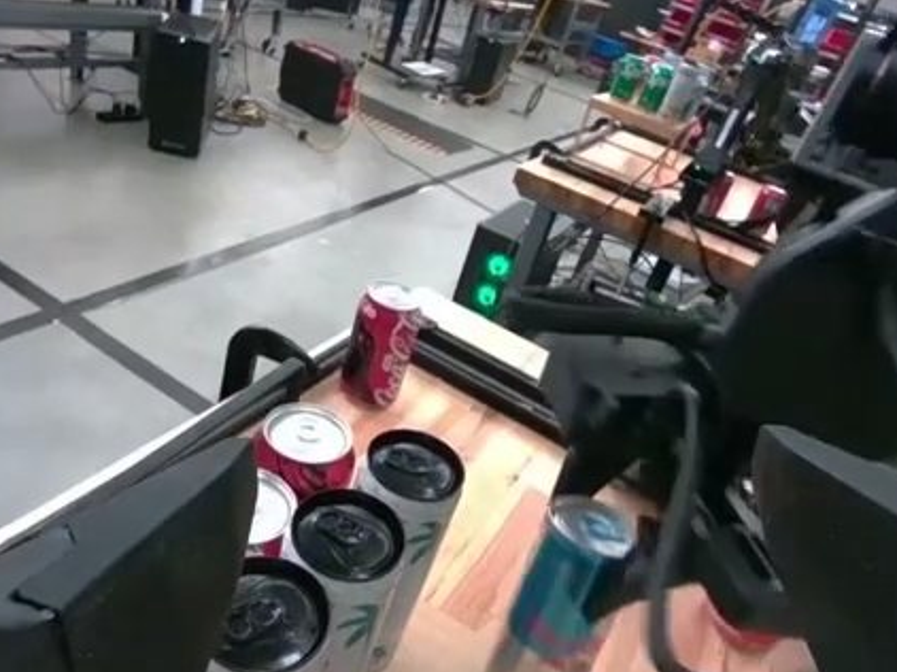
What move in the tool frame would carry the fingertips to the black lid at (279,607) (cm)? left 6.9 cm, down 13.7 cm and forward 12.9 cm
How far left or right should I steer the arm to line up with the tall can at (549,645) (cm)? right 5.4 cm
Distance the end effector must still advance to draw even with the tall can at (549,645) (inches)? 7.1 in
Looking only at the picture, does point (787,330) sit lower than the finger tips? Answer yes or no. no
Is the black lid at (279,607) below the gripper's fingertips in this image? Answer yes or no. yes
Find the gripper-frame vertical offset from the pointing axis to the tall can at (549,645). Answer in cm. down 20.6 cm
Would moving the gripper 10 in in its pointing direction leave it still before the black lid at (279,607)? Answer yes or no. no
